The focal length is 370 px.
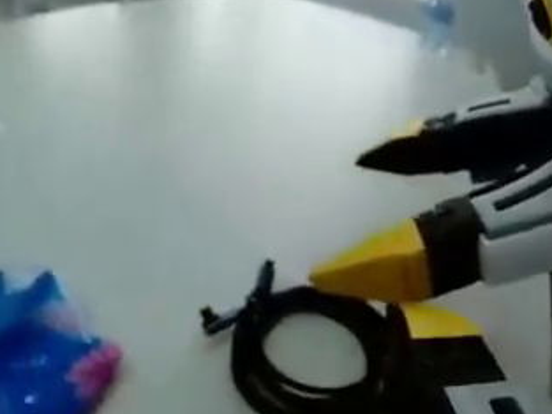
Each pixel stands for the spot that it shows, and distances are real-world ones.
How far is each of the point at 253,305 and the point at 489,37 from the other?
7.011 ft

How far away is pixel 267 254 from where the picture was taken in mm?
279

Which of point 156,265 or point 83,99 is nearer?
point 156,265

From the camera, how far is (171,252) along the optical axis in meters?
0.26

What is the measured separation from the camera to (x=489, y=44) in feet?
5.60

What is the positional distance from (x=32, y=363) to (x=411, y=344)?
168 millimetres

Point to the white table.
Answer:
(131, 127)

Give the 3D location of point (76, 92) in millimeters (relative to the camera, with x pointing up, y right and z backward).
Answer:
(150, -260, -427)

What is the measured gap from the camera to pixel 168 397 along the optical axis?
0.18 metres

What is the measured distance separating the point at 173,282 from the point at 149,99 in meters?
0.30

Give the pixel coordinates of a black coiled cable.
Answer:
[316, 358]

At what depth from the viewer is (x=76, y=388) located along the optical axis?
14.9 centimetres

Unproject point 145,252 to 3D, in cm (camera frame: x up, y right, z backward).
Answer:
(-3.4, -9.1, -25.3)

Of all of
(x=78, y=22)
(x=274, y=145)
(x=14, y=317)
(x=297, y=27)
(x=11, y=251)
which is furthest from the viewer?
(x=297, y=27)

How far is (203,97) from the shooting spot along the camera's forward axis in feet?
1.57

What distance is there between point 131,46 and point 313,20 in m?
0.75

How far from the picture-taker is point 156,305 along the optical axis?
0.727 feet

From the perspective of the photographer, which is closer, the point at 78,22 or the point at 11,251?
the point at 11,251

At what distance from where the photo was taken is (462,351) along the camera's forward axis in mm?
87

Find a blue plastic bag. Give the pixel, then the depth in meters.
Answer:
(34, 383), 0.139 meters
